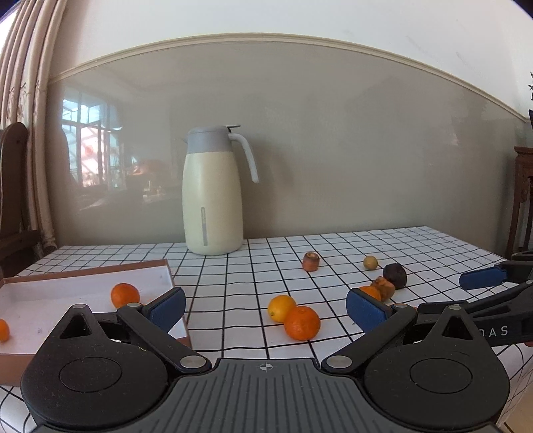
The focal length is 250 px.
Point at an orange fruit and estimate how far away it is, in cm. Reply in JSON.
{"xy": [302, 320], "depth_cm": 24.7}
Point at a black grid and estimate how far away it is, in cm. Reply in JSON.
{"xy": [230, 289], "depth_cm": 37.4}
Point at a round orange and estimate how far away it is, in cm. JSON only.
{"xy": [125, 293], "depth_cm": 28.5}
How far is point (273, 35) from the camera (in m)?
0.533
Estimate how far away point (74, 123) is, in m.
0.523
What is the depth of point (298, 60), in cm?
56.2
